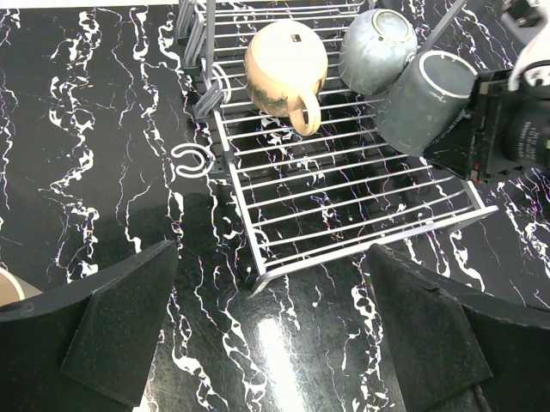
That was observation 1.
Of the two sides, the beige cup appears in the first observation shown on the left.
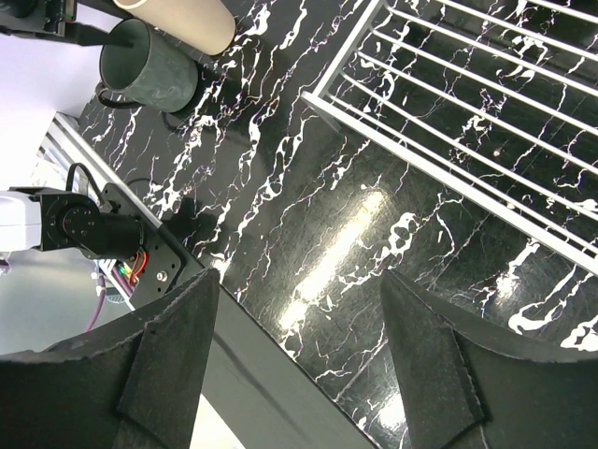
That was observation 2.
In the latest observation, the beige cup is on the left.
